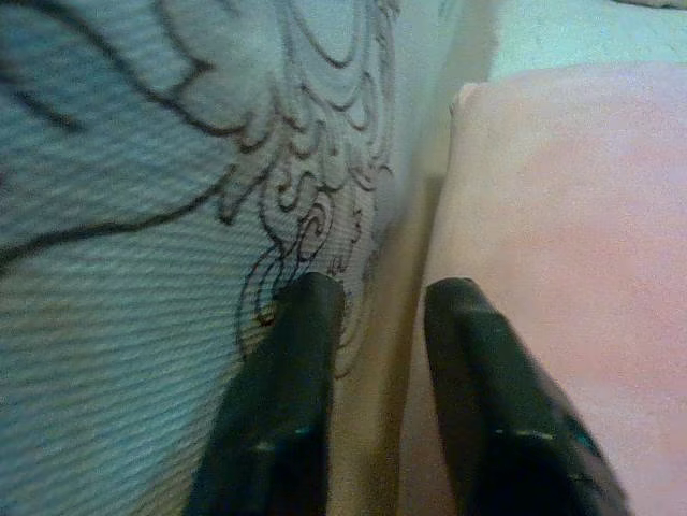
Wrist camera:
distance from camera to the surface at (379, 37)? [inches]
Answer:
6 inches
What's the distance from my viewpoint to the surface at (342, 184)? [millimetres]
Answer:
123 millimetres
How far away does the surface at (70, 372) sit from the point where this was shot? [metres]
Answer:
0.06 metres
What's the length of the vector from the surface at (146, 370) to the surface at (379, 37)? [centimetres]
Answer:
13 centimetres
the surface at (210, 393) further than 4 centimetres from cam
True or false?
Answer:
true
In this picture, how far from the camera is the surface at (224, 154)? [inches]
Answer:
3 inches
